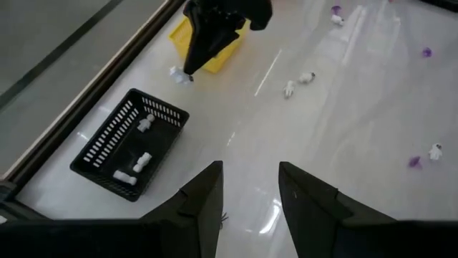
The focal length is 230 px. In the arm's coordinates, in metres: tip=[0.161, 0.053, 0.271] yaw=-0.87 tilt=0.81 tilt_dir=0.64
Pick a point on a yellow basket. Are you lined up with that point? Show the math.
Yellow basket: at (180, 34)
Where the gripper would land if lowered vertically: (226, 222)
Gap right in the picture ≈ -0.097 m
Gap up in the picture ≈ 0.344 m
Picture right, in the arm's axes = (cos(yaw), sin(yaw)) = (cos(-0.87), sin(-0.87)) = (0.645, -0.764)
Picture up, in the arm's axes = (-sin(yaw), cos(yaw)) = (0.764, 0.645)
Move = gap right * picture right + gap up * picture up = -0.097 * (0.645, -0.764) + 0.344 * (0.764, 0.645) = (0.200, 0.296) m
Goal = tip + move = (0.161, 0.053) + (0.200, 0.296) = (0.361, 0.349) m
Length of the move = sqrt(0.200^2 + 0.296^2) = 0.357 m
Lined up (within 0.02 m)? 0.357 >= 0.02, so no
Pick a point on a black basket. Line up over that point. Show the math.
Black basket: at (118, 144)
Where the gripper would land if lowered vertically: (226, 222)
Gap right in the picture ≈ -0.186 m
Gap up in the picture ≈ 0.121 m
Picture right, in the arm's axes = (cos(yaw), sin(yaw)) = (cos(-0.87), sin(-0.87)) = (0.645, -0.764)
Picture up, in the arm's axes = (-sin(yaw), cos(yaw)) = (0.764, 0.645)
Move = gap right * picture right + gap up * picture up = -0.186 * (0.645, -0.764) + 0.121 * (0.764, 0.645) = (-0.028, 0.220) m
Goal = tip + move = (0.161, 0.053) + (-0.028, 0.220) = (0.133, 0.273) m
Length of the move = sqrt((-0.028)^2 + 0.220^2) = 0.222 m
Already lined up (within 0.02 m)? 0.222 >= 0.02, so no
